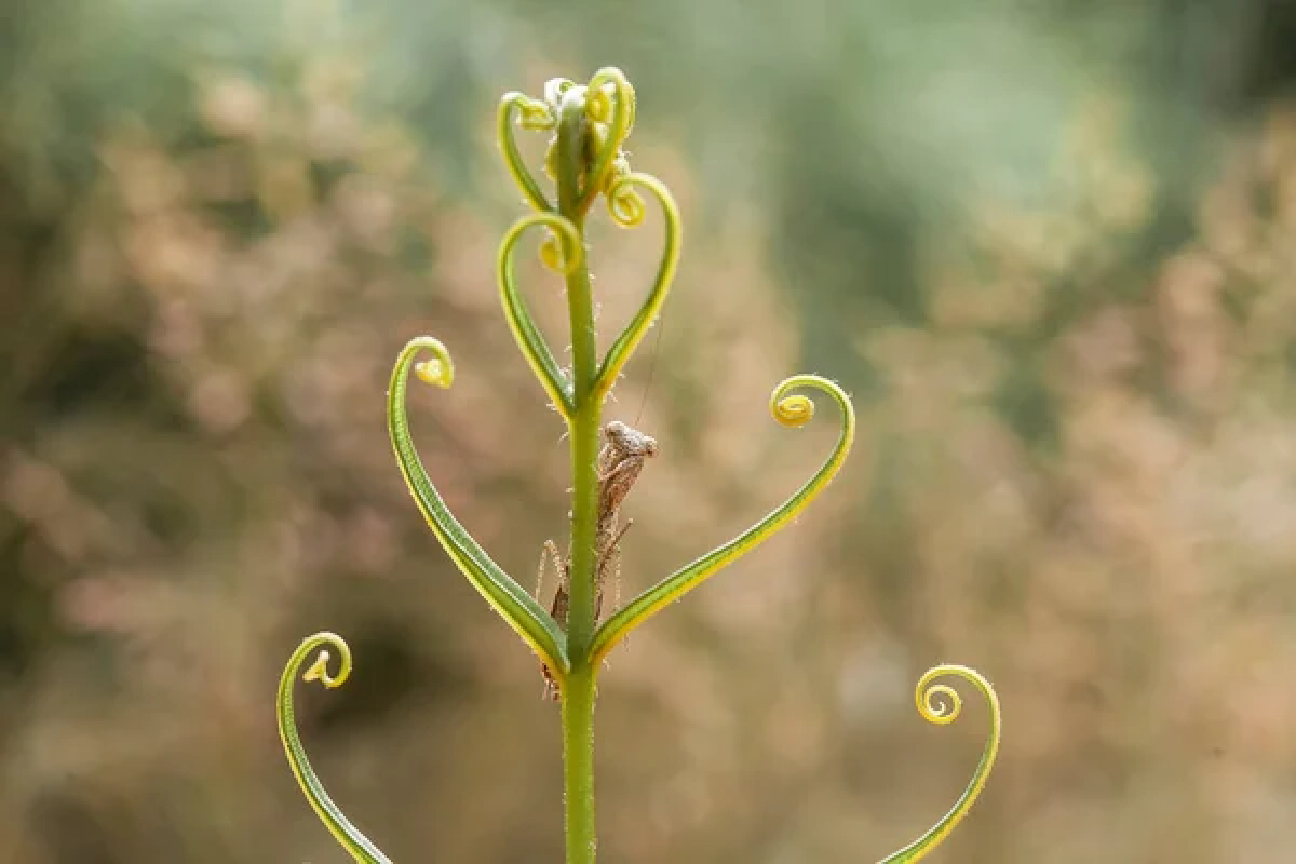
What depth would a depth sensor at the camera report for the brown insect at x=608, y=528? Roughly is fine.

The depth is 0.16 m.

